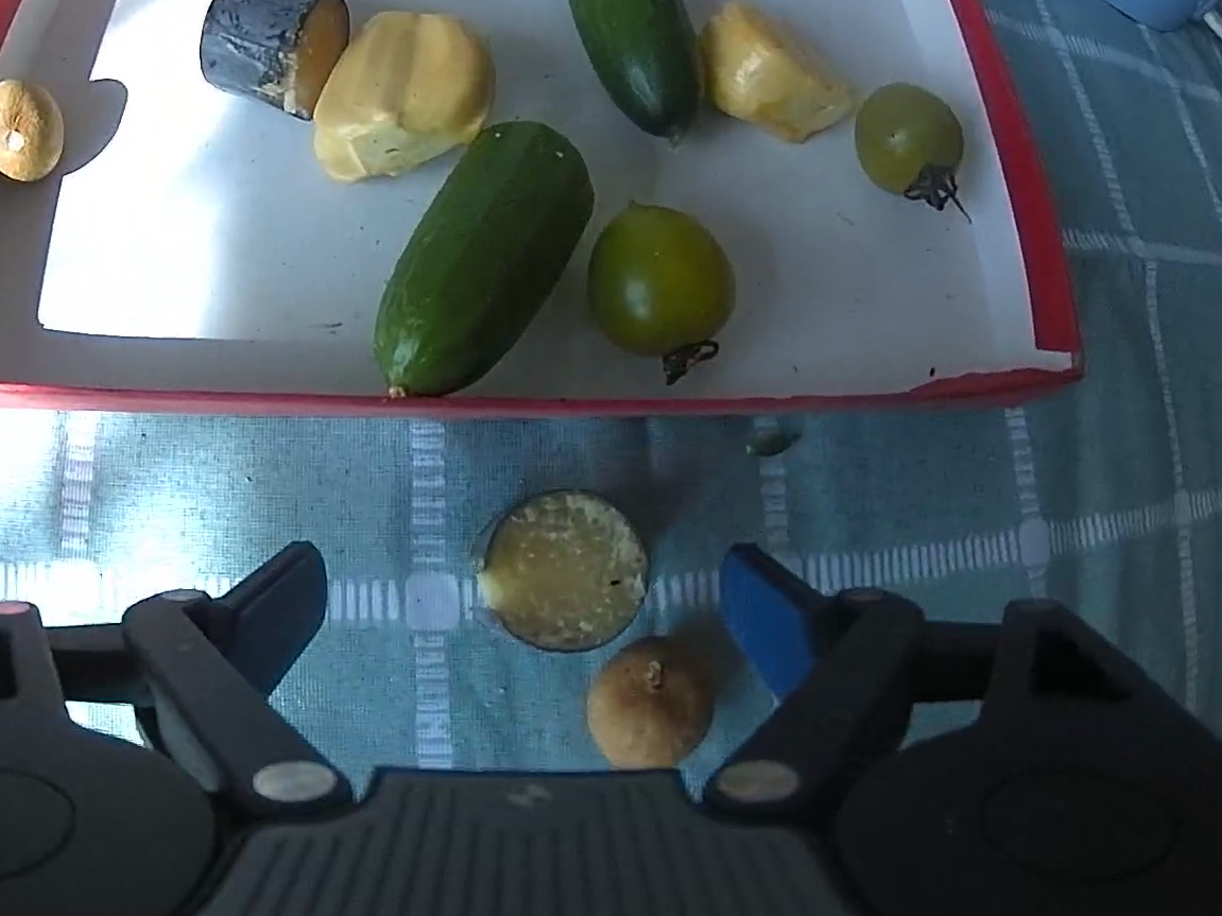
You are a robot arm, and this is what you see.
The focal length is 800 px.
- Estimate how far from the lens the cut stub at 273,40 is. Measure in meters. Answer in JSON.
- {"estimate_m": 0.177}
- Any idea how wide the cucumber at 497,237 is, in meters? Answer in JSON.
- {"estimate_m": 0.032}
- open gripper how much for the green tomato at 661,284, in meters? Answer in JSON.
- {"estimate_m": 0.035}
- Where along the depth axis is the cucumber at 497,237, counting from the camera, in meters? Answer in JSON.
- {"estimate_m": 0.166}
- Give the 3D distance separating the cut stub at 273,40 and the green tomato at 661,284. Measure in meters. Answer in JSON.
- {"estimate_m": 0.111}
